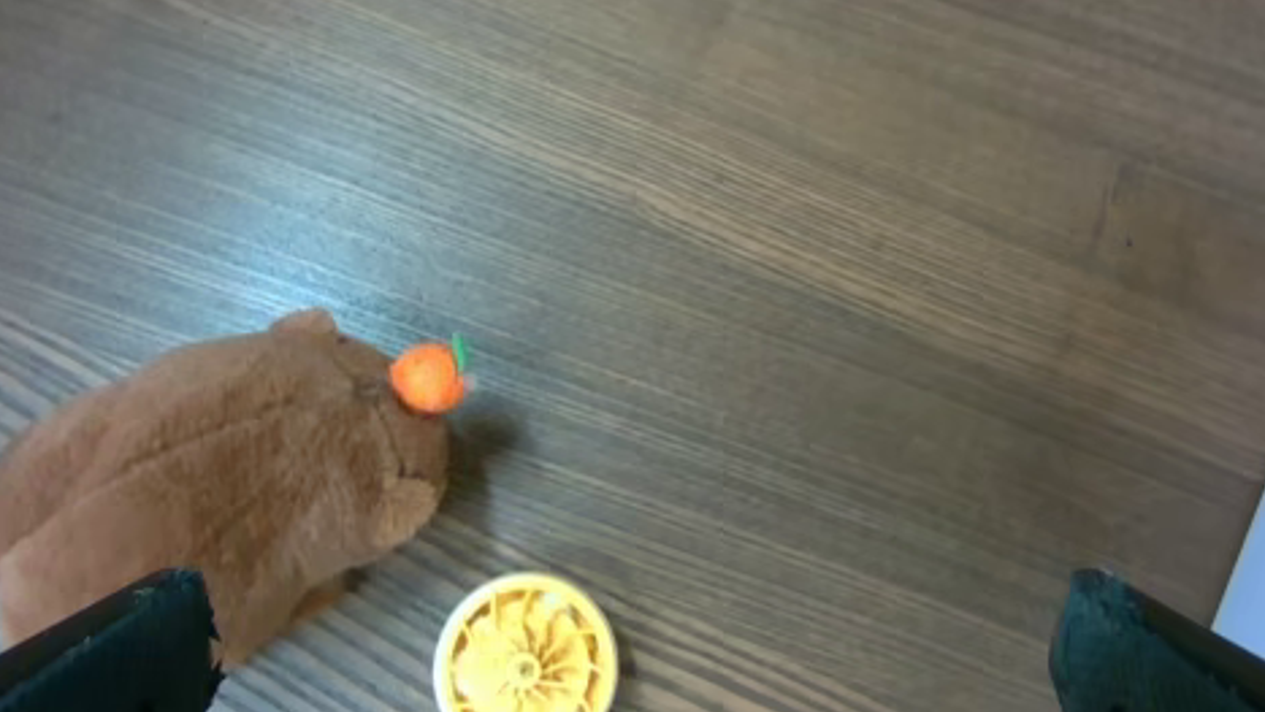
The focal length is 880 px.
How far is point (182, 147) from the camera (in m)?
0.31
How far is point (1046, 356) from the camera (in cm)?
31.0
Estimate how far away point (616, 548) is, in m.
0.28
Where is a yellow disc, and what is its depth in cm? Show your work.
Location: (524, 667)
Opposite edges: (434, 671), (616, 671)
Apparent size = 616 − 434 = 182 px
True size ≈ 5.0 cm
Distance = focal length × true size ÷ apparent size = 880 × 5.0 ÷ 182 = 24.2 cm
